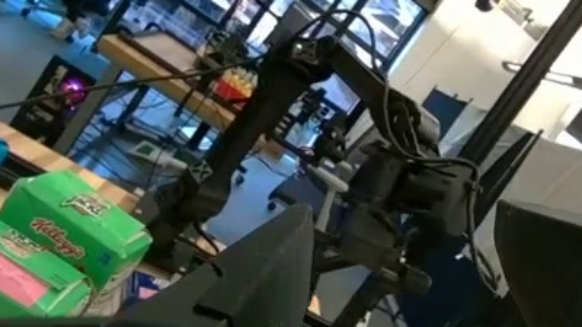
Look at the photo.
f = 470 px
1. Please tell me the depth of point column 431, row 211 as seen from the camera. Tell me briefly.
Looks like 0.511 m.
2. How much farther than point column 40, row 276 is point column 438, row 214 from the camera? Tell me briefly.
0.279 m.
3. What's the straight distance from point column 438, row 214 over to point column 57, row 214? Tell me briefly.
0.369 m
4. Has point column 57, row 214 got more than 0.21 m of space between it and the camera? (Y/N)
Y.
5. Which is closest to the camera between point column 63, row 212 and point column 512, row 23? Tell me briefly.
Should be point column 63, row 212.
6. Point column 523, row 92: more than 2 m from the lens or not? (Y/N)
N.
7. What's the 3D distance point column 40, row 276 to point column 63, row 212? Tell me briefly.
~0.063 m
